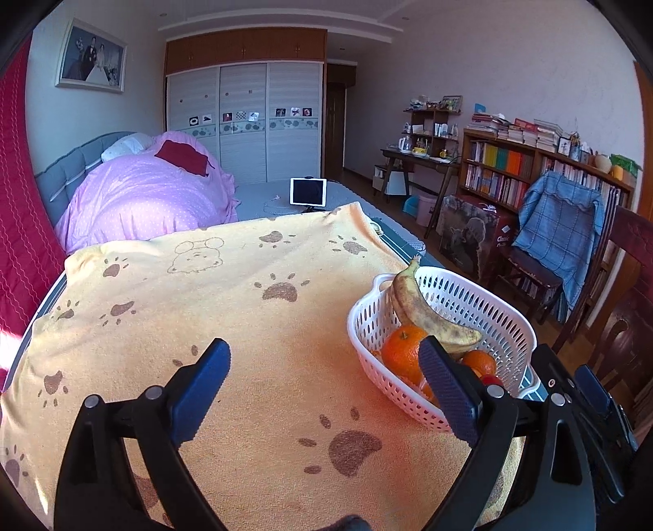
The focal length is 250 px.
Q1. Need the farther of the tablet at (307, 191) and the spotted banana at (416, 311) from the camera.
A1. The tablet.

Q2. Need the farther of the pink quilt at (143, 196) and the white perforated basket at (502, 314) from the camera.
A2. The pink quilt.

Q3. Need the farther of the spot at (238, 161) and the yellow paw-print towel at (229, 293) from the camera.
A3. The spot at (238, 161).

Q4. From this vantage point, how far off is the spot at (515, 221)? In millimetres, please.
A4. 1446mm.

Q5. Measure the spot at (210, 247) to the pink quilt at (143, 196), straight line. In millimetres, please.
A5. 731mm.

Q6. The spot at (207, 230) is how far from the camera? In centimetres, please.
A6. 46.3cm.

